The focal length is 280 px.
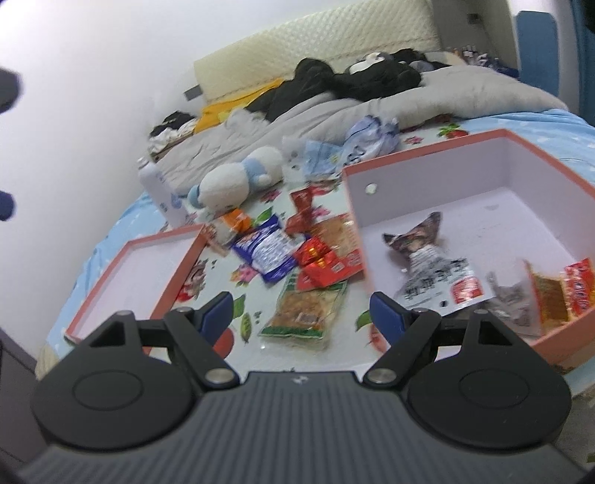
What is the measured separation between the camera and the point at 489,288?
242mm

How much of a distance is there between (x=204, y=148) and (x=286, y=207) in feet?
2.393

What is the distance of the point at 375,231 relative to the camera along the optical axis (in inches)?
17.89

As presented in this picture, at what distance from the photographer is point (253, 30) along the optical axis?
163.5 centimetres

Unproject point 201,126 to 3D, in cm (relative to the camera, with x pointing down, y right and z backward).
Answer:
(-73.0, -70.0, -173.8)

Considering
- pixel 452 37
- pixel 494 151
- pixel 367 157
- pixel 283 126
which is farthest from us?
pixel 452 37

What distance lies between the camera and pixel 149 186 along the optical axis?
576 mm

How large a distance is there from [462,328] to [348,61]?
2.027 m

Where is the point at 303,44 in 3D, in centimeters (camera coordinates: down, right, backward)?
(-131.9, 0.8, -163.3)

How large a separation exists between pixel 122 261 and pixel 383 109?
2.832 feet

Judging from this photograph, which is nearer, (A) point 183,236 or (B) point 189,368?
(B) point 189,368

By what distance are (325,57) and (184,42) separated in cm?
114.2

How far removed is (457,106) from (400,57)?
3.095 ft

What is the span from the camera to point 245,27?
1.625 meters

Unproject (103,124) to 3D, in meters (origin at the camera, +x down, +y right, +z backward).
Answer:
(-0.724, -1.348, -1.413)

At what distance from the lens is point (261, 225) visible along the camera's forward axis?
584mm

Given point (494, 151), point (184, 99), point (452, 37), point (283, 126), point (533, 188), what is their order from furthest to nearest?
point (184, 99) → point (452, 37) → point (283, 126) → point (494, 151) → point (533, 188)

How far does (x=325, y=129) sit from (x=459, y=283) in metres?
0.576

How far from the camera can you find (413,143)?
655mm

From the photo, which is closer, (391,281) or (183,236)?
(391,281)

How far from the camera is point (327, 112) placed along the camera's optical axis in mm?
785

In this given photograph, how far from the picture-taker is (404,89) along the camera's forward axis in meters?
0.790

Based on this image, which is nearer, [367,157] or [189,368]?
[189,368]
